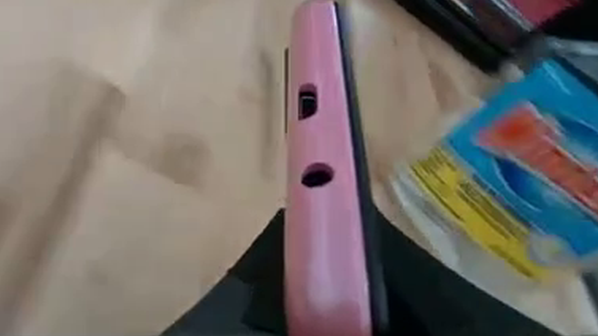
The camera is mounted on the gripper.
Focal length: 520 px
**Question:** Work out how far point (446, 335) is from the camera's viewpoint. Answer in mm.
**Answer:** 59 millimeters

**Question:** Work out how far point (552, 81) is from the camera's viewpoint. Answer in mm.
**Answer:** 227 millimeters

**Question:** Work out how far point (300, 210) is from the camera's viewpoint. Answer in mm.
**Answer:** 73 millimeters

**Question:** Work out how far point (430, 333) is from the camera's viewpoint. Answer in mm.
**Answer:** 60 millimeters

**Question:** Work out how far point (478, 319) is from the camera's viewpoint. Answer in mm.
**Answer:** 63 millimeters

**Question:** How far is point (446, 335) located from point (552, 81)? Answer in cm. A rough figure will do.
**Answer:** 20 centimeters

